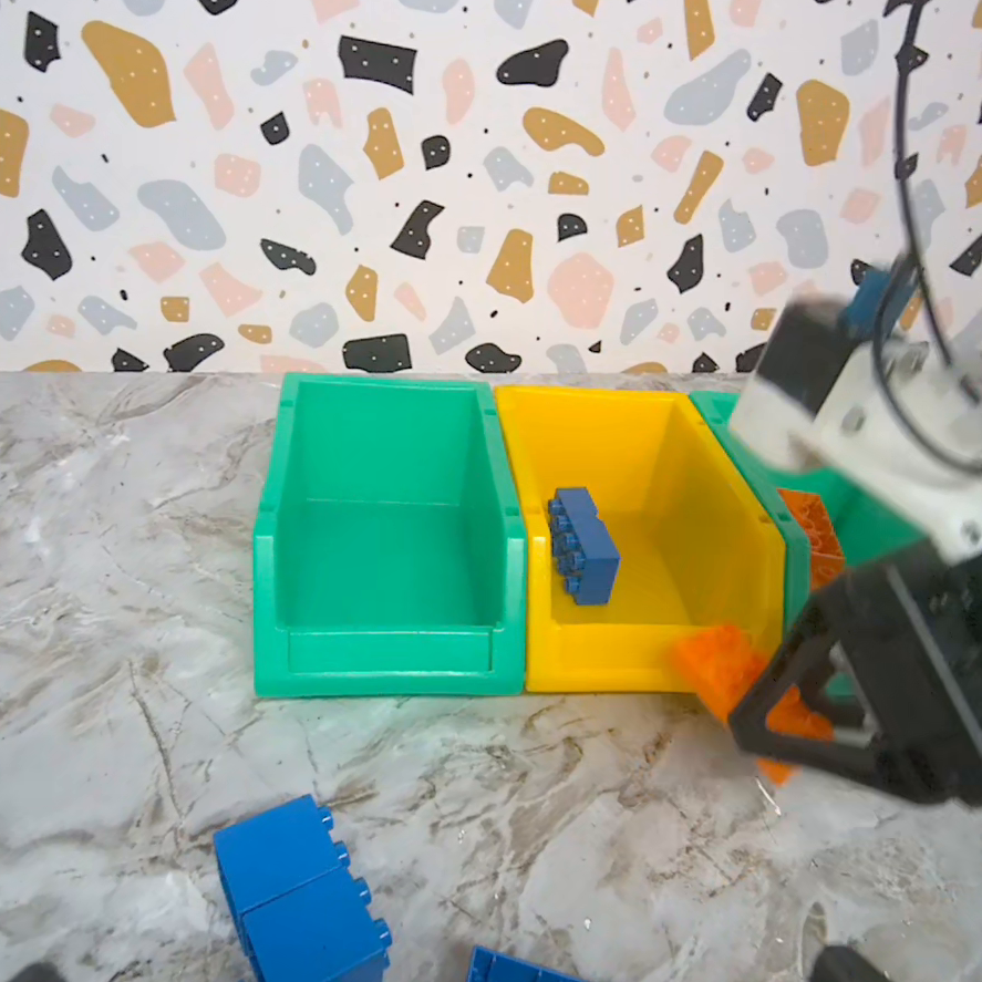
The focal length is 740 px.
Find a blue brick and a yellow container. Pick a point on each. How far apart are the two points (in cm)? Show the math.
Blue brick: at (585, 552), depth ≈ 39.8 cm
Yellow container: at (703, 557), depth ≈ 40.3 cm
Gap across the image ≈ 6.5 cm
Depth gap = 40.3 - 39.8 = 0.5 cm
Straight-line distance = √(gap across the image² + depth gap²) = √(6.5² + 0.5²) = 6.5 cm
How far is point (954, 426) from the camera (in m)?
0.224
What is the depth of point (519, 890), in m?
0.293
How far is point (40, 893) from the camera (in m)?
0.274
